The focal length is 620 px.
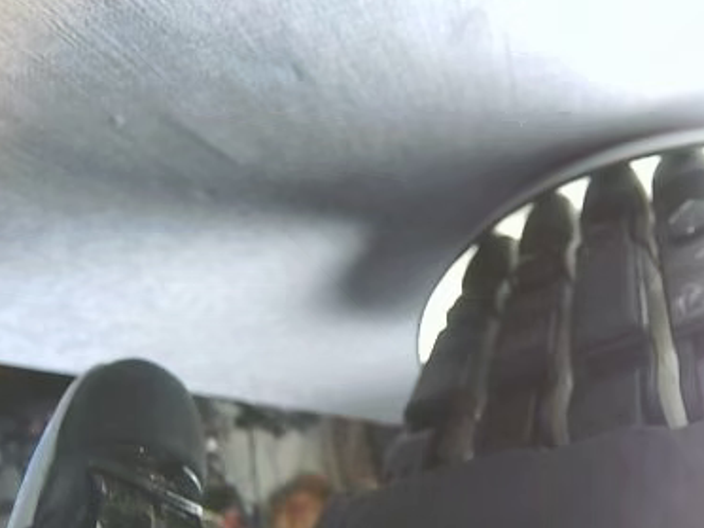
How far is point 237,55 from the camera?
0.122m

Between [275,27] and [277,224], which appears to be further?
[277,224]

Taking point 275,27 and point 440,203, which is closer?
point 275,27

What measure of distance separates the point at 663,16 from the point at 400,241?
11.3 centimetres

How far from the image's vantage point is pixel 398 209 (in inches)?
7.66

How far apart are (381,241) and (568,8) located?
0.109m

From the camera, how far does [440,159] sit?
6.63 inches

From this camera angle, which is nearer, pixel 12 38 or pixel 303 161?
pixel 12 38

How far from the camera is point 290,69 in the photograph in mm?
127

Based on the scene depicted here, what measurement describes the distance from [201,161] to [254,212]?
3.2cm

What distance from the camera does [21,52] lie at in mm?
114

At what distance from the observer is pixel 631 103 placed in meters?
0.153

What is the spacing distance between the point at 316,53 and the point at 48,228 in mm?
92

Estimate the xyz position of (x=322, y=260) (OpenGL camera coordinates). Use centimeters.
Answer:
(-1.0, 0.1, -22.6)

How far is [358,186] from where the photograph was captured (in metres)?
0.176

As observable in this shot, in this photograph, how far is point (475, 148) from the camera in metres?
0.165

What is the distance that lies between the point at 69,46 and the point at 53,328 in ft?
0.536

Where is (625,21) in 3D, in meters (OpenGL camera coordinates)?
(0.054, 0.048, -0.125)

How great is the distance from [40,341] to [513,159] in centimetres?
19.9

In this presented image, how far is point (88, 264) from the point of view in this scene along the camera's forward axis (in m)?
0.201

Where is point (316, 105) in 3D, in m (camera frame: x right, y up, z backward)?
(-0.007, 0.033, -0.139)
